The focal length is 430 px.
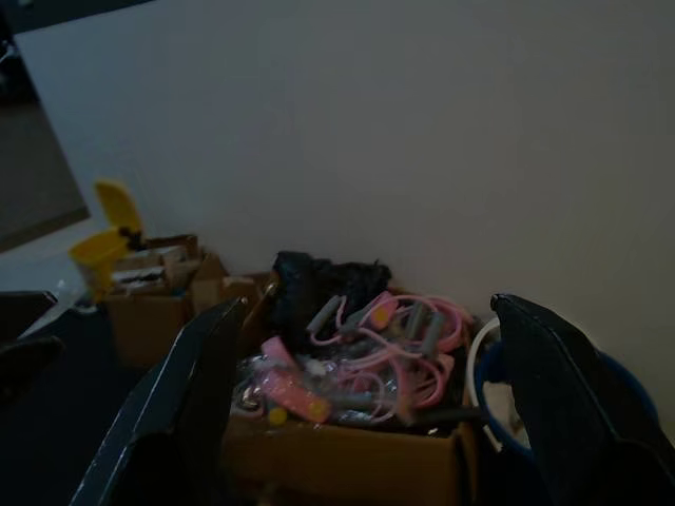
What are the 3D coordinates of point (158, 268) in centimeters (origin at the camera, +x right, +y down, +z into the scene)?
(-47.6, 5.6, 114.1)

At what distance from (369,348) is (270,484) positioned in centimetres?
30.8

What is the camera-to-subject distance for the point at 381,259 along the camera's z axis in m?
0.904

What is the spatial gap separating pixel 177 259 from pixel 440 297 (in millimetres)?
725

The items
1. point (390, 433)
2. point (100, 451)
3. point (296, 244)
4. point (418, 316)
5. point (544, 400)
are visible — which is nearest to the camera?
point (100, 451)

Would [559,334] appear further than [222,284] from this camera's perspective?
No

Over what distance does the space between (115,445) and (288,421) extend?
664 millimetres

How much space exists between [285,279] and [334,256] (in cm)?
13.2

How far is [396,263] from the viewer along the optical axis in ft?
2.916

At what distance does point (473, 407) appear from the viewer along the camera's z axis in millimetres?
657

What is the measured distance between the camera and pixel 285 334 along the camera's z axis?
0.876m

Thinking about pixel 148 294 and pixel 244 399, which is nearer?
pixel 244 399

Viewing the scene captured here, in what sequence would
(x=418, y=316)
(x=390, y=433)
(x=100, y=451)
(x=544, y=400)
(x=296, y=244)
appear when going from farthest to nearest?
(x=296, y=244)
(x=418, y=316)
(x=390, y=433)
(x=544, y=400)
(x=100, y=451)

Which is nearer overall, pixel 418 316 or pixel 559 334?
pixel 559 334

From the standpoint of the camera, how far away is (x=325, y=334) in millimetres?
825

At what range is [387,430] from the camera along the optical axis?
0.649 meters

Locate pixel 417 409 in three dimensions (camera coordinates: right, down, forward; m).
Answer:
(0.124, 0.252, 0.664)

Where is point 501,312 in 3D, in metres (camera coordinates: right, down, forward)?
(0.042, 0.017, 0.110)

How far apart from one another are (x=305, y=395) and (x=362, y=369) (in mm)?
104

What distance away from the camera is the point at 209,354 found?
83mm

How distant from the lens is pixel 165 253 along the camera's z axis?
115.7 centimetres

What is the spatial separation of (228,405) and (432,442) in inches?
23.64

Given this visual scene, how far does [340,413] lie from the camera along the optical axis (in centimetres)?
67.0
